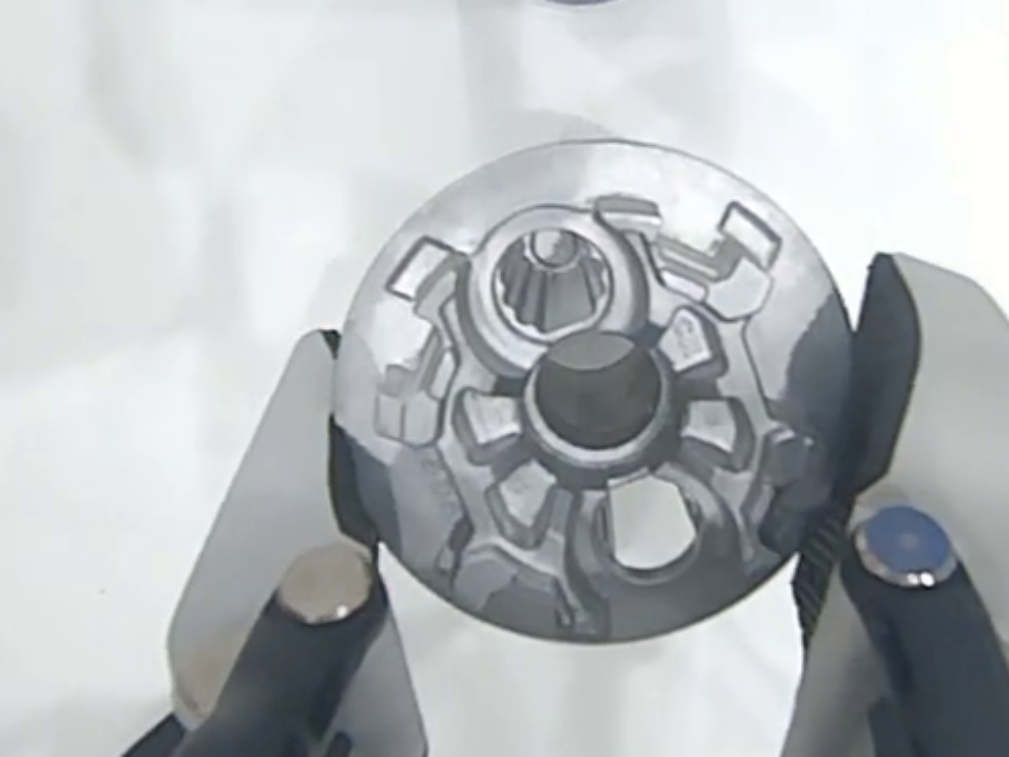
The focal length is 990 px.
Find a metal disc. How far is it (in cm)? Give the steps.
Position in the image: (592, 397)
Opposite edges: (338, 390), (847, 390)
Size in pixels = 847 - 338 = 509 px
Real size ≈ 5.5 cm
Distance = focal length × real size / size in pixels = 990 × 5.5 / 509 = 10.7 cm
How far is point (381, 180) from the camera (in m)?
0.167
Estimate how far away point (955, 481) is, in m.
0.091
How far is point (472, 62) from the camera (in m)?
0.165
